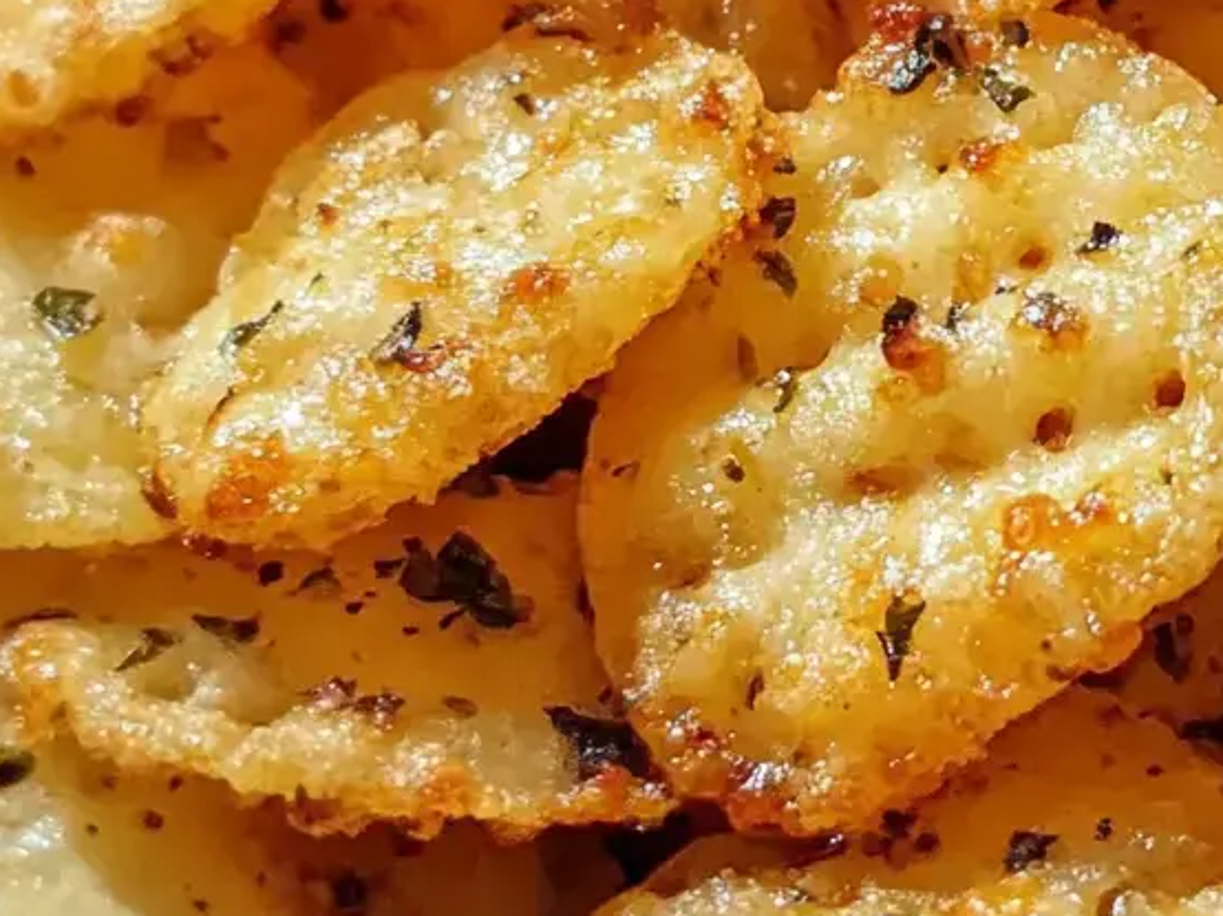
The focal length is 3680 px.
how far is point <965, 762> from the round cracker at <939, 418> in real life
1.8 centimetres.
how far is point <100, 828> from point <241, 705> in real life
1.0 centimetres.
Has the round cracker at <939, 418> got more than 13 centimetres of space between it and the camera? Reply YES or NO.
YES.
